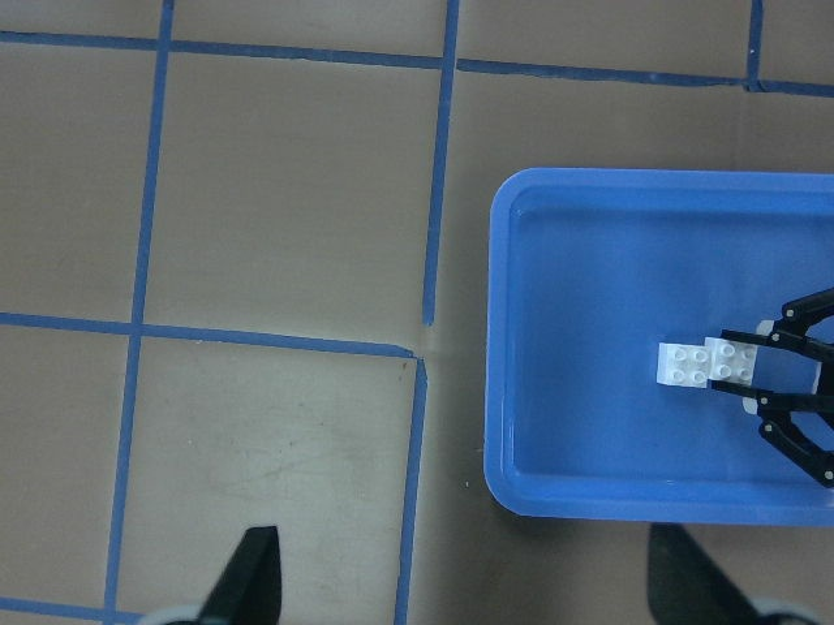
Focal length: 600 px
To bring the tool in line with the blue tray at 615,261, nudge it right.
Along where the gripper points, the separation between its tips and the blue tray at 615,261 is 34.1 cm.
